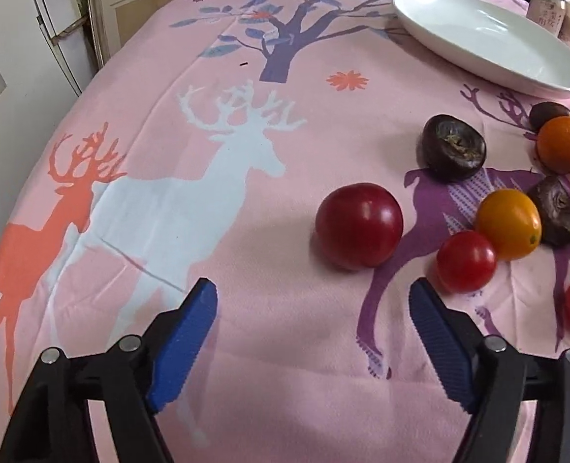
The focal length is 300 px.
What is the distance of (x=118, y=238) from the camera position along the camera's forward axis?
160mm

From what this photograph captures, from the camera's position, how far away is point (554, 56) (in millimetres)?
219

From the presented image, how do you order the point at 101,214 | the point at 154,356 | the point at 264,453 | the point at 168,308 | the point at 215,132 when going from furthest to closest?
1. the point at 215,132
2. the point at 101,214
3. the point at 168,308
4. the point at 264,453
5. the point at 154,356

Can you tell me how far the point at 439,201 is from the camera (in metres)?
0.157

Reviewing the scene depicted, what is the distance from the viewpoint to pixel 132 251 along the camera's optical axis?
15.6 cm

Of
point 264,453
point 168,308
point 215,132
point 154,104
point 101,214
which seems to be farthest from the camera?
point 154,104

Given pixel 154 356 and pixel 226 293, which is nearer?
pixel 154 356

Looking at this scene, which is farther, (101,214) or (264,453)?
(101,214)

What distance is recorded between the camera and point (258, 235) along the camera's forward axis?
15.7 centimetres

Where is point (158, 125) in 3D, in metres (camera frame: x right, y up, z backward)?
(-0.098, 0.078, -0.208)

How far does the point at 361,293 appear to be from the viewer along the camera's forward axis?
5.41 inches

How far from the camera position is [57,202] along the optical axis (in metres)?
0.178

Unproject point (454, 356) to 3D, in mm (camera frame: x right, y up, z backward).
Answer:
(47, -37, -72)

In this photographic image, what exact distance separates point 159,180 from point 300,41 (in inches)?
7.97

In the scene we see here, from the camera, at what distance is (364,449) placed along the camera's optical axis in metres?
0.099

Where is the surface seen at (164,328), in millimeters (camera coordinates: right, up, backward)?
(-38, -31, -87)

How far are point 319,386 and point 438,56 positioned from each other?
29.0cm

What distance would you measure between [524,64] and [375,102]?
0.218 metres

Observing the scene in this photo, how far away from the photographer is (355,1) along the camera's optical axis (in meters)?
0.331

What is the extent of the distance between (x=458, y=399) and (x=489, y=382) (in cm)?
1.3

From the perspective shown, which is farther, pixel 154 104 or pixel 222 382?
pixel 154 104

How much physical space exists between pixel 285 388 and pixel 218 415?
0.106 ft
